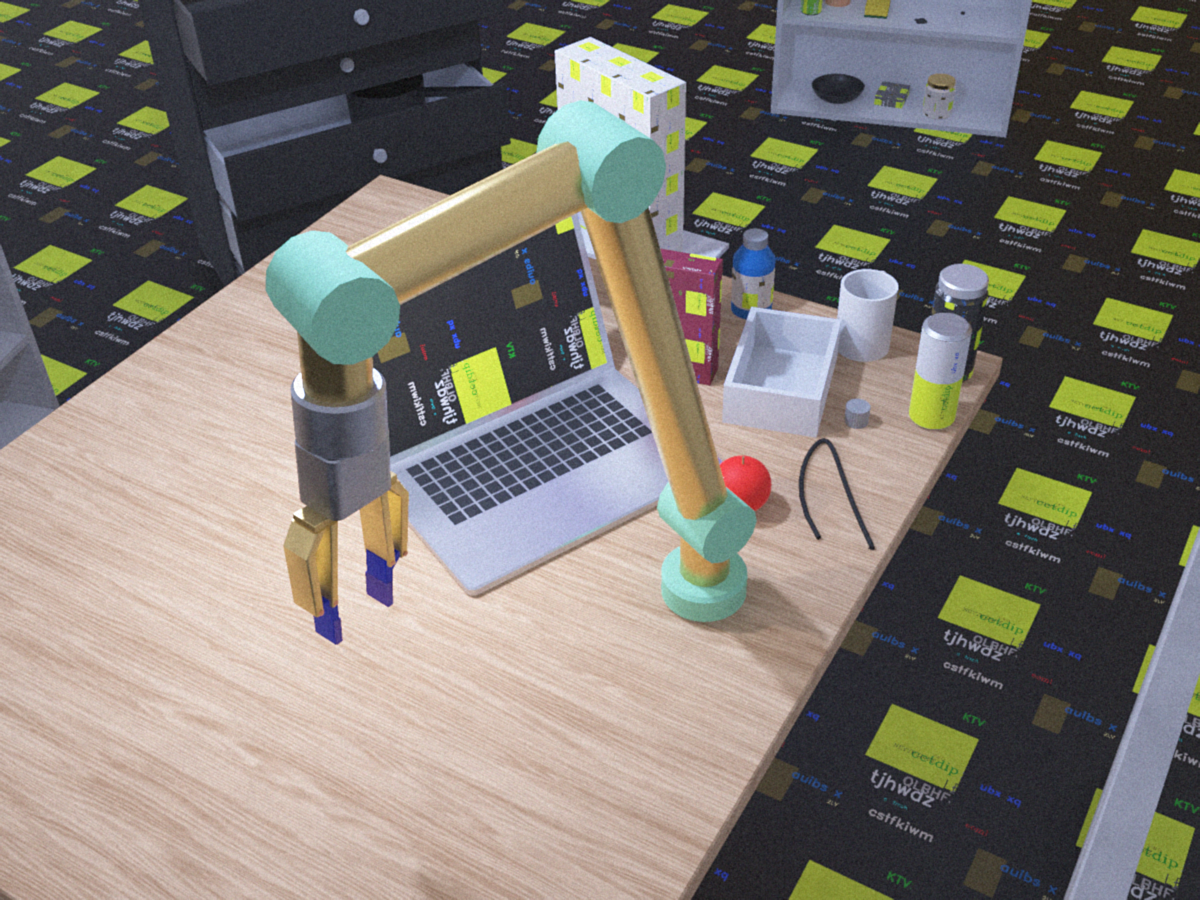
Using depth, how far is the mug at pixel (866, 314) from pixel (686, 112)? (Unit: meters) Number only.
2.11

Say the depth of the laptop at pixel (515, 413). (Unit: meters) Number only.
1.59

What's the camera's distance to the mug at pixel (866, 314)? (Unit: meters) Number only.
1.63

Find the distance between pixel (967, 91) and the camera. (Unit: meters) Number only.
3.60

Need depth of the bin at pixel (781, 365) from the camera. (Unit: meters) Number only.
1.67

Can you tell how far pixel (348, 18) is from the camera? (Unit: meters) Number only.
2.53

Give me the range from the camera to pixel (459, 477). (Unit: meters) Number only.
1.51

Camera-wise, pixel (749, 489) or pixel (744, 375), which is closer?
pixel (749, 489)

